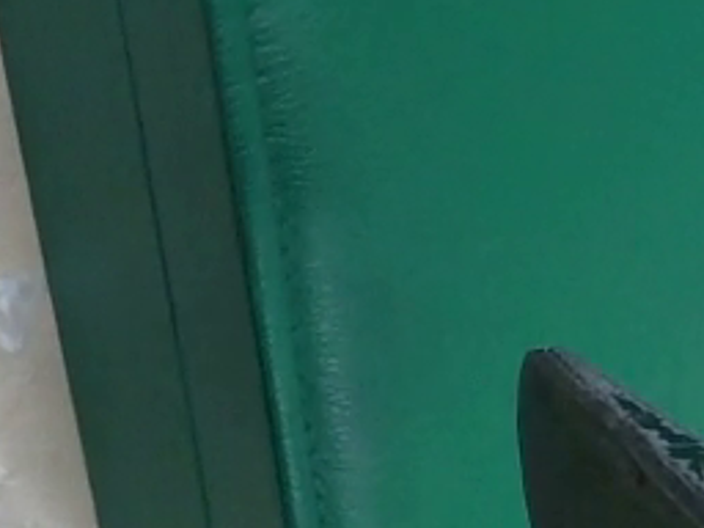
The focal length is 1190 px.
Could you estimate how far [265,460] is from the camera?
18.8 centimetres

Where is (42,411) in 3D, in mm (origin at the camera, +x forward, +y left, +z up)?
(255, 67, -32)

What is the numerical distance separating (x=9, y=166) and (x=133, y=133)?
5.3 centimetres

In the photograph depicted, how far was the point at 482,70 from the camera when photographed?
0.187 metres

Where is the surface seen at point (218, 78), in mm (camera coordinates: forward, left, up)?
(160, 19, 26)

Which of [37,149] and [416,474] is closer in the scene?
[416,474]

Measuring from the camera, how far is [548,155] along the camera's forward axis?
20.1 centimetres

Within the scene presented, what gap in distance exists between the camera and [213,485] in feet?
0.687

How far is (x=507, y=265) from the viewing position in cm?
20.1

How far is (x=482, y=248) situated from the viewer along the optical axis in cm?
19.6

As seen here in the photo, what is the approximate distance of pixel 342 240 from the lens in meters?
0.178

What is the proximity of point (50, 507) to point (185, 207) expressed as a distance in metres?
0.110

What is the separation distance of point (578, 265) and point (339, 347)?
5.2 cm

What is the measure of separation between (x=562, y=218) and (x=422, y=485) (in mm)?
51

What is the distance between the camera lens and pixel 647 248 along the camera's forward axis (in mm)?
223

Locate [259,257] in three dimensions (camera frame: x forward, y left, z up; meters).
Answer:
(0.172, 0.014, 0.001)

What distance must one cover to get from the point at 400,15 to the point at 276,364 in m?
0.055

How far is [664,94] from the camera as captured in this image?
21.5cm

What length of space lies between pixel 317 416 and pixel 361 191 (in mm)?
36
